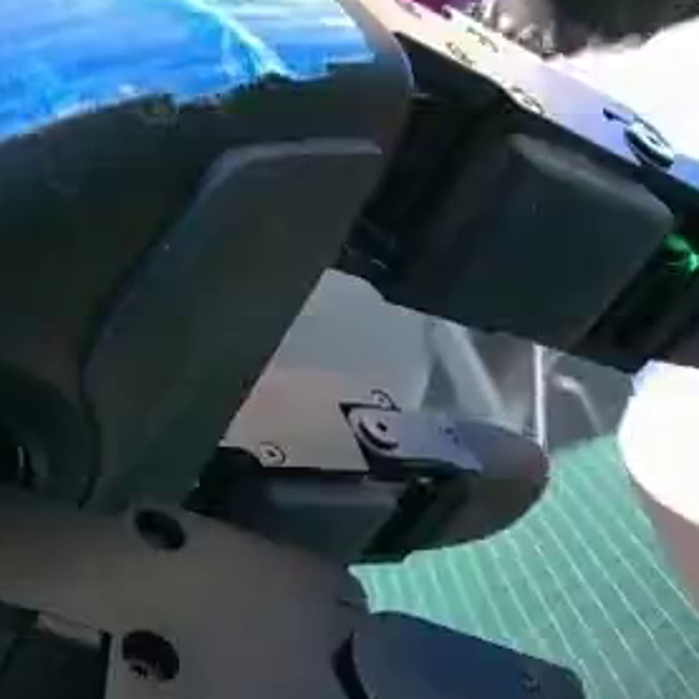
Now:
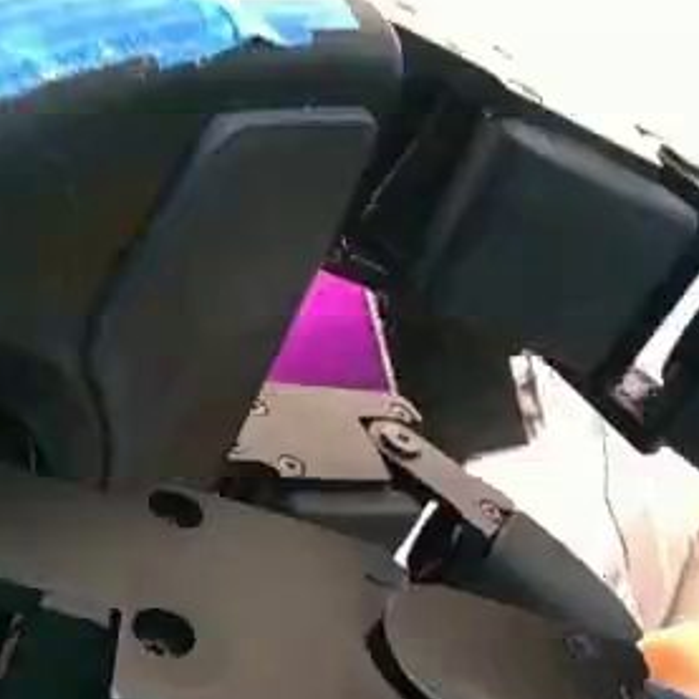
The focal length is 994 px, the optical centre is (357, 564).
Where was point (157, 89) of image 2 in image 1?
on the gripper
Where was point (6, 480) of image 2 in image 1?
on the gripper
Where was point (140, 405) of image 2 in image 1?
on the gripper
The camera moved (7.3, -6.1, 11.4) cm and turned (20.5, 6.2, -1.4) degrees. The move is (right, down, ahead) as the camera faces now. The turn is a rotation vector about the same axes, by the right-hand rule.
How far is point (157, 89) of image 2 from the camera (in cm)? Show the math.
Same point in image 1: it moves with the camera, so can't triangulate
Estimated depth ≈ 5.7 cm
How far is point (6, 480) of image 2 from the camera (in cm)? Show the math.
Same point in image 1: it moves with the camera, so can't triangulate
Estimated depth ≈ 6.5 cm
